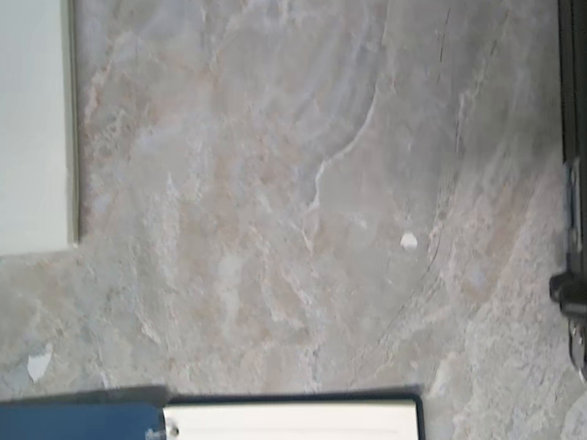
Of the surface at <22, 161> and the surface at <250, 429>, the camera is closer to the surface at <250, 429>.
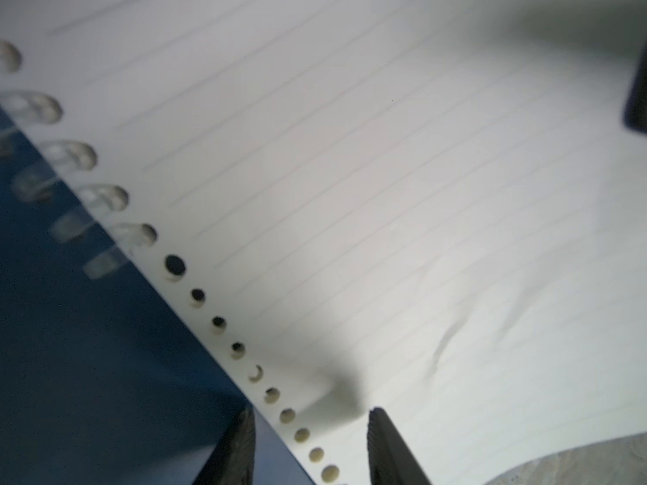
Of the surface at <259, 454> and the spiral binding at <50, 108>, the camera is closer to the spiral binding at <50, 108>.
